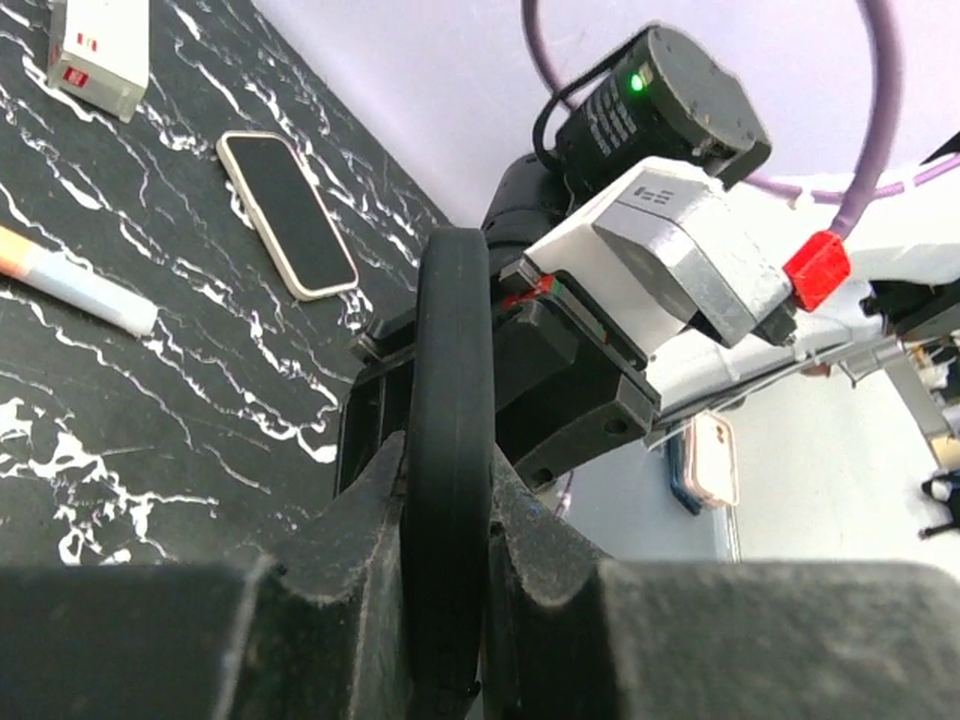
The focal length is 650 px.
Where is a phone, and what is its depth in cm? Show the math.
Location: (278, 195)
Endpoints: (244, 132), (331, 295)
Span in the image = √((331 − 244)² + (295 − 132)²) = 185 px
True span ≈ 15.4 cm
Depth = focal length × true span ÷ span in the image = 650 × 15.4 ÷ 185 = 54.1 cm
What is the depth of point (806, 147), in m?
0.664
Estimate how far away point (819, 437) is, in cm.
263.1
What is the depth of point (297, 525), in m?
0.428
